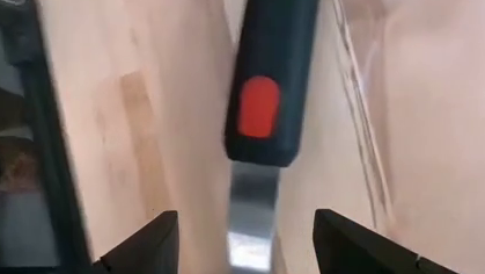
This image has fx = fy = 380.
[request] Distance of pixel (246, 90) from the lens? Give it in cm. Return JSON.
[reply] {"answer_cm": 12.1}
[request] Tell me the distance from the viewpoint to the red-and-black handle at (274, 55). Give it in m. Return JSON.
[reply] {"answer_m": 0.121}
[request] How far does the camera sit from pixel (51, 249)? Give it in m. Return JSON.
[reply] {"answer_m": 0.188}
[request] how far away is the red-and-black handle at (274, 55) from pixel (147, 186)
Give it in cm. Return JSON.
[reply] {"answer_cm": 8.7}
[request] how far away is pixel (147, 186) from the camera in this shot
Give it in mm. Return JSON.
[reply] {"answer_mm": 169}
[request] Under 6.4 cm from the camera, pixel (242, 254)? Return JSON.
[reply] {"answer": false}
